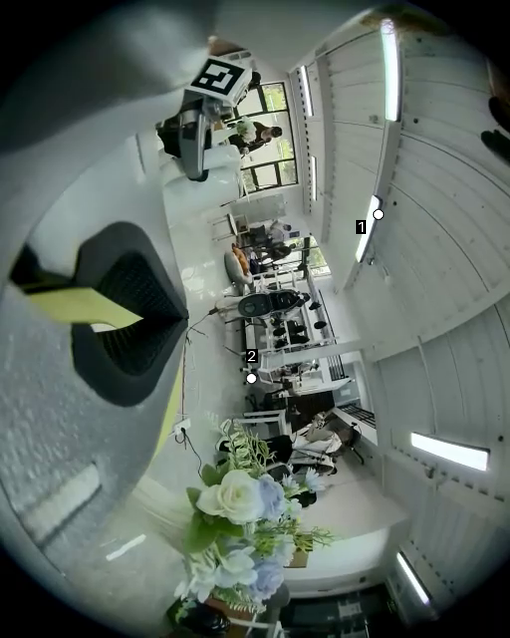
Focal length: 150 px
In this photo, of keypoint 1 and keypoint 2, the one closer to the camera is keypoint 1.
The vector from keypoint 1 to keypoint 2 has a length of 355 centimetres.
